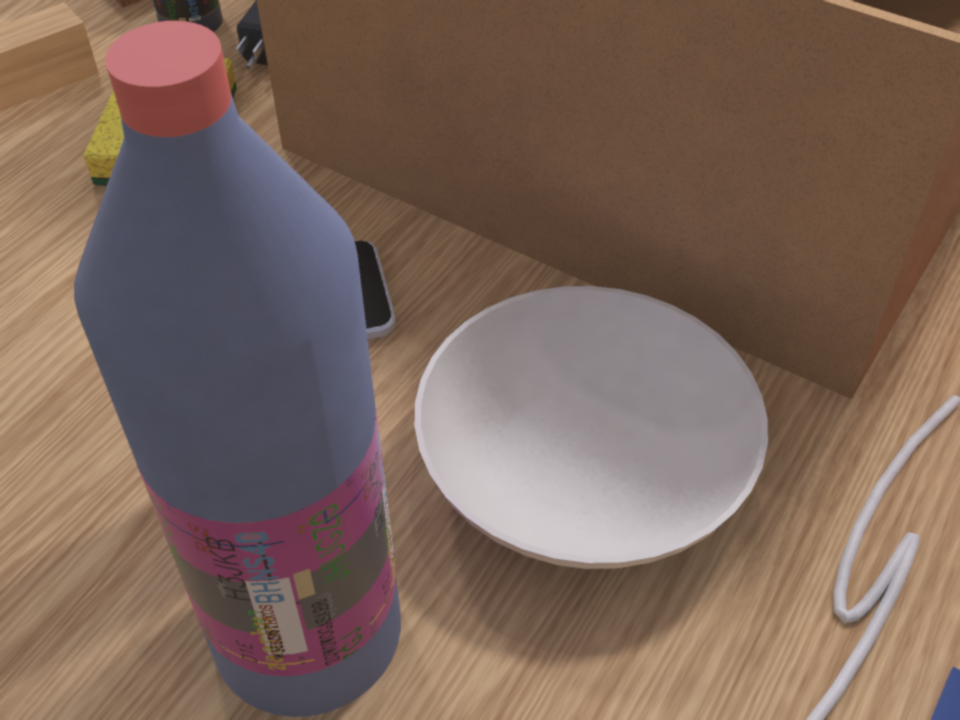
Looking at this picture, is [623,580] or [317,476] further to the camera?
[623,580]

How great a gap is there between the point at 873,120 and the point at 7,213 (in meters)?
0.523

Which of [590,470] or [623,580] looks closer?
[623,580]

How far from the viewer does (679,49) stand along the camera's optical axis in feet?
1.765

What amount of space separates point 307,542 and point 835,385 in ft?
1.105

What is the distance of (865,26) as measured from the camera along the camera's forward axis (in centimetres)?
47.8

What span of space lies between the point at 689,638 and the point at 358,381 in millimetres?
236

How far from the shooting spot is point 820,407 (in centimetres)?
61.8

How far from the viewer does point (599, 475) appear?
0.585 metres

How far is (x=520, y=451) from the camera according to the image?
1.954ft

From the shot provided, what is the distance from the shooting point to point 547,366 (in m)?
0.624

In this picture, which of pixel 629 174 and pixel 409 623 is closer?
pixel 409 623

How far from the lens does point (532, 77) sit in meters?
0.601

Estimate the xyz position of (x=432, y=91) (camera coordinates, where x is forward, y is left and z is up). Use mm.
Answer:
(651, 27, 153)

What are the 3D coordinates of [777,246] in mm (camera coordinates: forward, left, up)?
(582, -151, 58)

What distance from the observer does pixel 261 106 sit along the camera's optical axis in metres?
0.800

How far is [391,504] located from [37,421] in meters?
0.201
